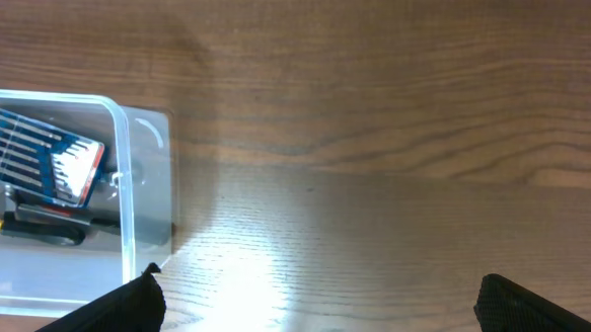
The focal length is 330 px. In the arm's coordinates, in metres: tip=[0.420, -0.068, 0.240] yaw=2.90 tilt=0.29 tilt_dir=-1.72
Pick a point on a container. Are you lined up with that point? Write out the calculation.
Container: at (53, 277)
Going straight down, the gripper lands at: (325, 181)
Offset right in the picture ~ -0.317 m
Offset up in the picture ~ -0.119 m
Picture right, in the arm's axes = (cos(yaw), sin(yaw)) = (cos(2.90), sin(2.90)) = (-0.971, 0.239)
Picture up, in the arm's axes = (-sin(yaw), cos(yaw)) = (-0.239, -0.971)
Move = offset right * picture right + offset up * picture up = -0.317 * (-0.971, 0.239) + (-0.119) * (-0.239, -0.971) = (0.336, 0.040) m
New position = tip + move = (0.420, -0.068) + (0.336, 0.040) = (0.756, -0.028) m
Distance to move = sqrt(0.336**2 + 0.040**2) = 0.338 m
Lined up (within 0.02 m)? 0.338 >= 0.02, so no
